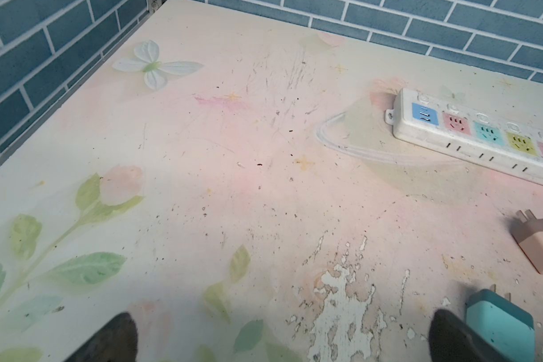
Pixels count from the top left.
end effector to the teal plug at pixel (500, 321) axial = 3.4 in
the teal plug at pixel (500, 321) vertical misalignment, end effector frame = down 5.2 in
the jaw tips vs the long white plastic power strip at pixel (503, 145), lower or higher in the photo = lower
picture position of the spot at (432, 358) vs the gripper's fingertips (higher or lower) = lower
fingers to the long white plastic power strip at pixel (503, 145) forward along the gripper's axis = 10.6 in
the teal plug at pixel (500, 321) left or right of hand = right
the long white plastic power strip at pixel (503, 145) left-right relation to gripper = right
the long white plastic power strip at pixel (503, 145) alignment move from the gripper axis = right 10.9 in, down 3.2 in
